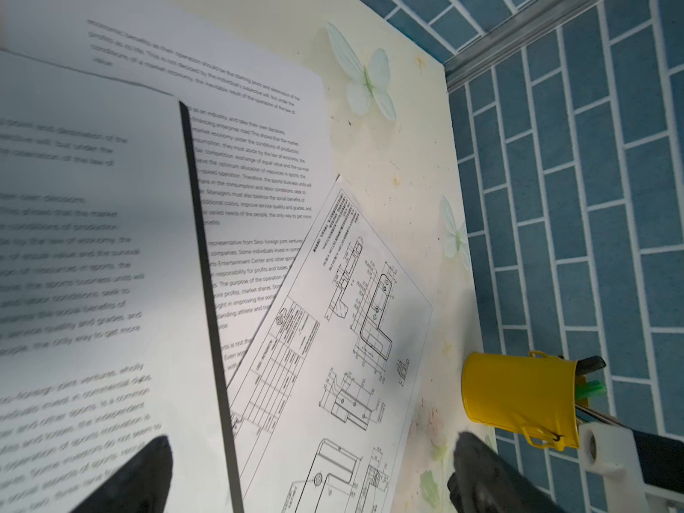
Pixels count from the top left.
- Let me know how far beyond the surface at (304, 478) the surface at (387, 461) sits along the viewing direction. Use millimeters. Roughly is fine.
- roughly 70 millimetres
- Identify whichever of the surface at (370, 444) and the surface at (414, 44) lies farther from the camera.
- the surface at (414, 44)
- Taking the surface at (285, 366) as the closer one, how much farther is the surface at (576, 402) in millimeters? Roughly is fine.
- roughly 172 millimetres
